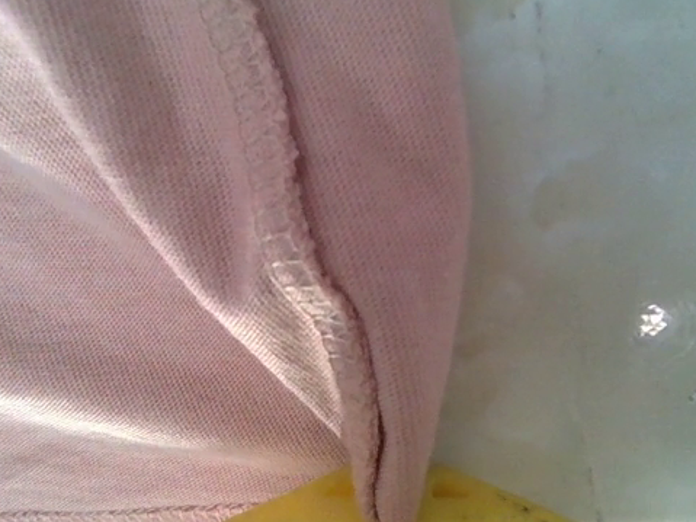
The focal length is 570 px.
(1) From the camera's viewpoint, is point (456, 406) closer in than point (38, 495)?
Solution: yes
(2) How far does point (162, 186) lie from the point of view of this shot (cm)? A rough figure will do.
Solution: 7
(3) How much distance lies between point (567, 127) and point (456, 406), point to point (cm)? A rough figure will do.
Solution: 4
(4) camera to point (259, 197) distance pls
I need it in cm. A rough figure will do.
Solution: 7
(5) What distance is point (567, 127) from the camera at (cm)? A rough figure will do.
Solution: 7
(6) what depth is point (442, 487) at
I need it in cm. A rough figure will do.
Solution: 8
